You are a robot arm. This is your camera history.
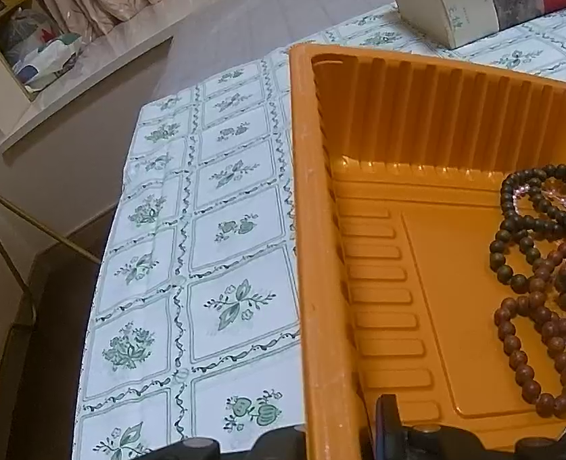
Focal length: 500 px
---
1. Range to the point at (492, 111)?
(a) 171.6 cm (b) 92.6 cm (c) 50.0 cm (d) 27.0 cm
d
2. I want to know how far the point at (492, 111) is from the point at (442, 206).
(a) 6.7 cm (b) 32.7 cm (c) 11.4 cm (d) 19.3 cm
a
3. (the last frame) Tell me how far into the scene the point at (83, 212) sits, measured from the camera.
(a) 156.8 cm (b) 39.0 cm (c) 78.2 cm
a
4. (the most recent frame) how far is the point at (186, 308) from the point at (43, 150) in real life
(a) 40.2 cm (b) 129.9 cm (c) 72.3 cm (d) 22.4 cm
b
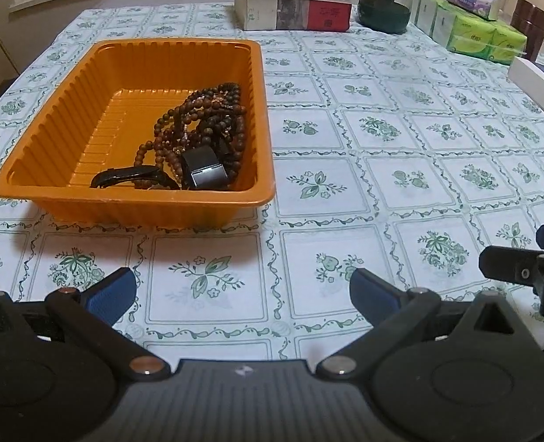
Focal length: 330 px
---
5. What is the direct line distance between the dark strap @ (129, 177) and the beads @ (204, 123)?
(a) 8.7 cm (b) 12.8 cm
a
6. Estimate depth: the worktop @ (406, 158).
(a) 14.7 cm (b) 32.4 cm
b
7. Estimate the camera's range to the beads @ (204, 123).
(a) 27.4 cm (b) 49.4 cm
a
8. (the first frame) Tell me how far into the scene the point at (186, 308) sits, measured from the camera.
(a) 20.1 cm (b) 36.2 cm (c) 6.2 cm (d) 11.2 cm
b
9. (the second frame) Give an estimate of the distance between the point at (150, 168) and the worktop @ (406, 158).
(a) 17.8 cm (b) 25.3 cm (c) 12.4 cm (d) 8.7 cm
b
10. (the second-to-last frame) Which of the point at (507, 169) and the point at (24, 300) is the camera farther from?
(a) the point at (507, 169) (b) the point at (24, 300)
b
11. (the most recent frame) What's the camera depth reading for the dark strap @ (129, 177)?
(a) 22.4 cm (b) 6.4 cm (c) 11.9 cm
a
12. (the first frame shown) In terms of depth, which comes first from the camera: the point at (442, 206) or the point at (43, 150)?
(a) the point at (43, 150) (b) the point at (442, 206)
b
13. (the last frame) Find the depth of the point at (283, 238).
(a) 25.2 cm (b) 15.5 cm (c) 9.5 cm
a
